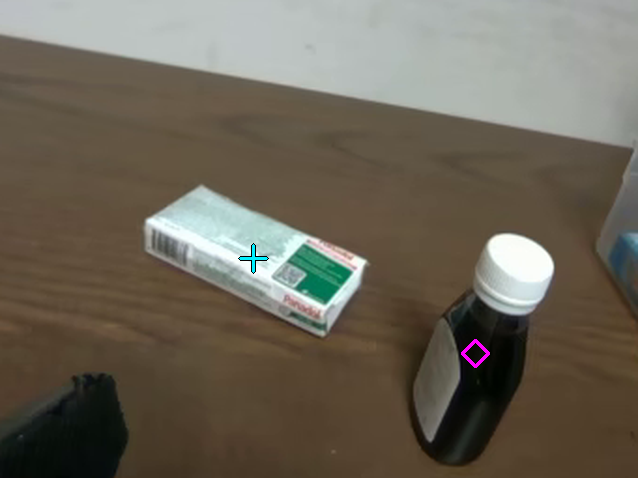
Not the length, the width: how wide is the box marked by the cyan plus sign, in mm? approx. 48 millimeters
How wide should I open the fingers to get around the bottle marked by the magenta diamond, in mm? approx. 42 millimeters
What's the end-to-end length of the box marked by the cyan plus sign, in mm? approx. 123 millimeters
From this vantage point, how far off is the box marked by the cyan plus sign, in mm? approx. 338 millimeters
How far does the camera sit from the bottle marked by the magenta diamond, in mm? approx. 259 millimeters
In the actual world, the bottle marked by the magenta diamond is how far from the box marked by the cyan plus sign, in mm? approx. 141 millimeters
